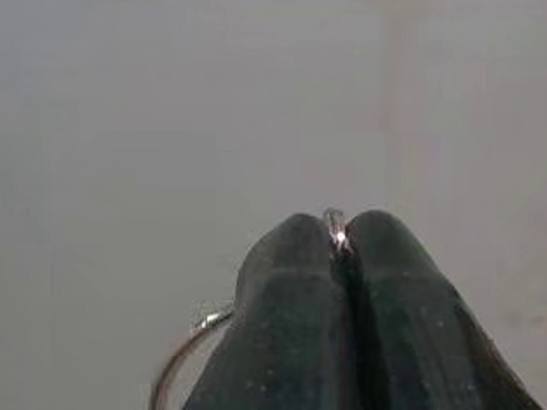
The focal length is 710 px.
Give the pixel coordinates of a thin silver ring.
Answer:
[180, 379]

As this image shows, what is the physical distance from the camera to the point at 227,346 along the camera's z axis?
0.223 ft

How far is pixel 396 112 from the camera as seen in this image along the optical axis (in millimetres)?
632

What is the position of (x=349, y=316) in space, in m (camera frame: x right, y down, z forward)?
(0.008, 0.012, 0.073)

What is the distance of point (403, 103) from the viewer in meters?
0.630

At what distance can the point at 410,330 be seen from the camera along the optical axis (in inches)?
2.63

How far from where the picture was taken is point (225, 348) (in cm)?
6.8

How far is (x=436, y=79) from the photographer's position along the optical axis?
62.1 cm

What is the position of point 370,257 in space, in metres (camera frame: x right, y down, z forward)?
(0.011, 0.006, 0.080)

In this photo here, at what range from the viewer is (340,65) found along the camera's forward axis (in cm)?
61.6

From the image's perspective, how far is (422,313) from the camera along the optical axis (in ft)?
0.225
